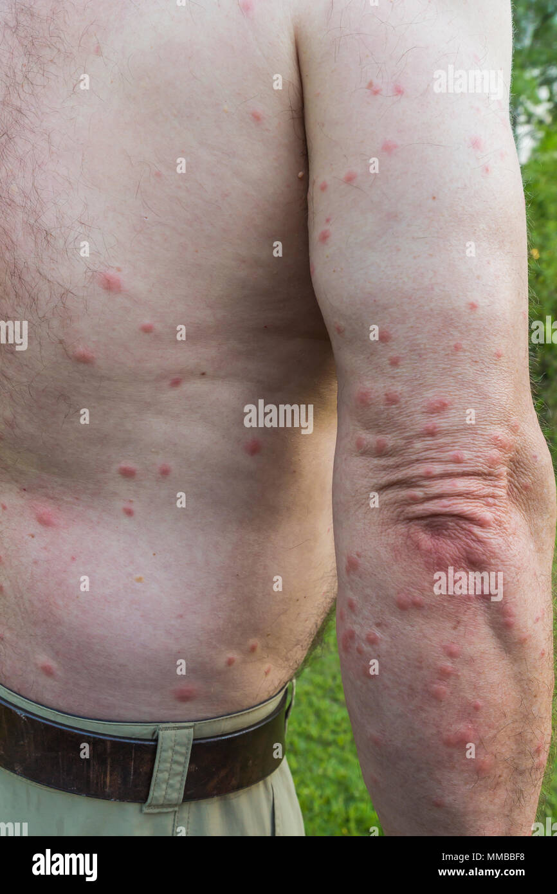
distance from camera to the belt loop at pixel 170,768, in metres?
About 0.74 m.

Measured side to side, is the belt loop at pixel 170,768 larger than 0.05 m?
No.

What is the longest dimension of the belt loop at pixel 170,768, in metres?
About 0.06 m.

